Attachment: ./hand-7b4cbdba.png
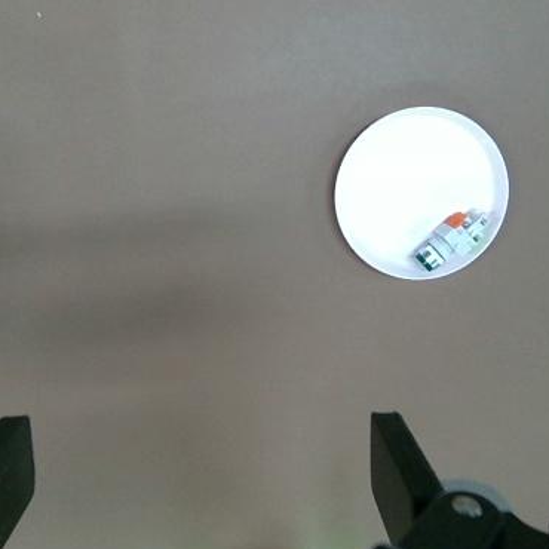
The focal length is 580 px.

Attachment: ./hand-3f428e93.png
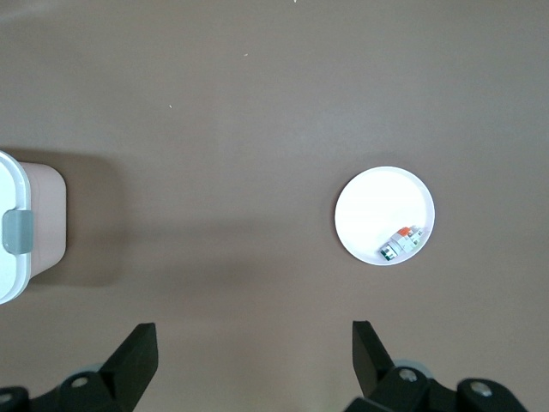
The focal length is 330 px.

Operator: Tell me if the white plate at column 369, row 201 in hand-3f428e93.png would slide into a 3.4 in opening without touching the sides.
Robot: No.
